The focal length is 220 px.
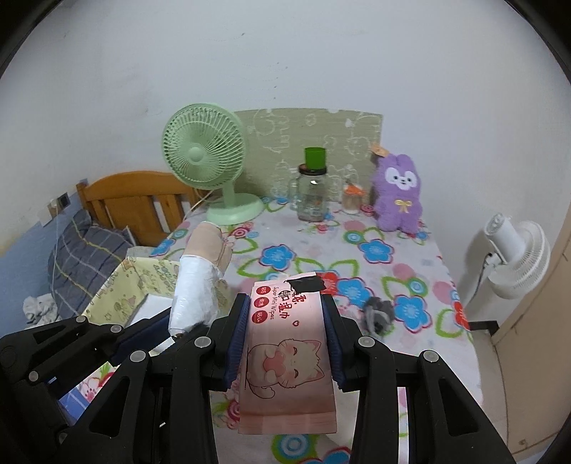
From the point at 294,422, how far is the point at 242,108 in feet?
2.254

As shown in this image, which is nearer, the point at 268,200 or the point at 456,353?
the point at 456,353

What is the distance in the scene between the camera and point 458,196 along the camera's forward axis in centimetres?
54.3

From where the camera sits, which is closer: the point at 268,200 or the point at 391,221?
the point at 391,221

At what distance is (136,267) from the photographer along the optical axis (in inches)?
12.79

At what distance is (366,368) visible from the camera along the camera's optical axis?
0.067 m

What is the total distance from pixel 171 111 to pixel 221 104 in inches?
7.83

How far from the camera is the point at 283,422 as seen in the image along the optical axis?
65mm

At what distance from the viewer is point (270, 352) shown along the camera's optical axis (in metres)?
0.090

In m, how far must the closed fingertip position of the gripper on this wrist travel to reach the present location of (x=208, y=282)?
0.053

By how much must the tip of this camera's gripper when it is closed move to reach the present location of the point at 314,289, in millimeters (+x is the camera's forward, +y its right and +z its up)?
(-11, 16, 12)

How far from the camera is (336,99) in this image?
1.601 ft

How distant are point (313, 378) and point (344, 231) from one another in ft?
1.566

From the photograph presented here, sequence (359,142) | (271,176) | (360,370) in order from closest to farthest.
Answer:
(360,370), (359,142), (271,176)

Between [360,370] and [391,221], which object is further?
[391,221]

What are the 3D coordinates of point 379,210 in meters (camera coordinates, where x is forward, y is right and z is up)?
(0.522, 0.246, 0.089)

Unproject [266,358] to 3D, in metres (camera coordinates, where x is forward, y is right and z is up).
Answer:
(0.088, -0.008, -0.050)

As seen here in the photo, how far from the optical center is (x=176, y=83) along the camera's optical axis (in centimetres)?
51.3

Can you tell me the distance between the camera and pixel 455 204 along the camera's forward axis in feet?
1.833

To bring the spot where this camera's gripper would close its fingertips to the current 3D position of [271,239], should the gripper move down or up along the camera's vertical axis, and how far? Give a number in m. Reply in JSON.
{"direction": "up", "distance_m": 0.048}

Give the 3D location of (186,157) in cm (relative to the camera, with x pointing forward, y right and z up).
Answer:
(42.5, -21.3, 19.1)

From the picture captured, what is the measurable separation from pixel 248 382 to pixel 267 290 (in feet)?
0.184

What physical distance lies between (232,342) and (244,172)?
2.177ft

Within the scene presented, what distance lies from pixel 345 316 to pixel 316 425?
0.287m

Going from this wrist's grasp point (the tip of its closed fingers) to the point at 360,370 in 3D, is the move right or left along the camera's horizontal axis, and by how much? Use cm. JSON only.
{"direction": "right", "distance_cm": 2.7}

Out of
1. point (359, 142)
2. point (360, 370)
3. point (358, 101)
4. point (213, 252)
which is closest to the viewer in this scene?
point (360, 370)

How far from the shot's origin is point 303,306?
109mm
